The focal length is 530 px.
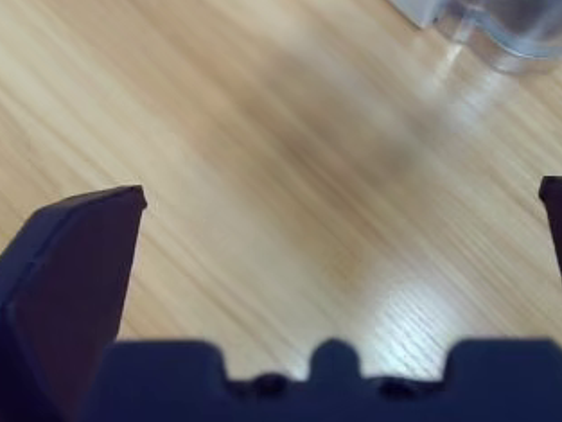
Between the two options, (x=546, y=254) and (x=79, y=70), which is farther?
(x=79, y=70)

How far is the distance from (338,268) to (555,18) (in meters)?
0.15

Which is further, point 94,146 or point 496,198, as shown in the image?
point 94,146

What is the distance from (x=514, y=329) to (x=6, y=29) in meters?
0.32

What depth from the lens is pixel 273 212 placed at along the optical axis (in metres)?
0.28

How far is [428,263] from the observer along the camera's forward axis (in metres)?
0.27

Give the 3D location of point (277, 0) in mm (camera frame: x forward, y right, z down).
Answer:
(287, -2, -112)

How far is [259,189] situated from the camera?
28.5 centimetres

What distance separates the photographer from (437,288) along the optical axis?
0.27m

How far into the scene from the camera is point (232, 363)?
0.28 metres

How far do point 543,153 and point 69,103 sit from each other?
0.25 metres

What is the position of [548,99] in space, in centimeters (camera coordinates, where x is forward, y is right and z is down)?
(26.6, 13.9, -5.8)

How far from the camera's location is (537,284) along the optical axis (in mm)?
265

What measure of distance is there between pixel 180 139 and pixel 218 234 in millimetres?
55

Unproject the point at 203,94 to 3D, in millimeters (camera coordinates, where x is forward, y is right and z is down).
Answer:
(290, -41, -62)

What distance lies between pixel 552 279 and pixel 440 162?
3.29 inches

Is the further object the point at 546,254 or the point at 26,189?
the point at 26,189

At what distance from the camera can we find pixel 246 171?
286 mm

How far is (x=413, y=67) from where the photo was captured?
27.6 cm

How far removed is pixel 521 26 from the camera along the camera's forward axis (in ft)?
0.73

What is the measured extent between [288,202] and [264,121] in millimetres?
45
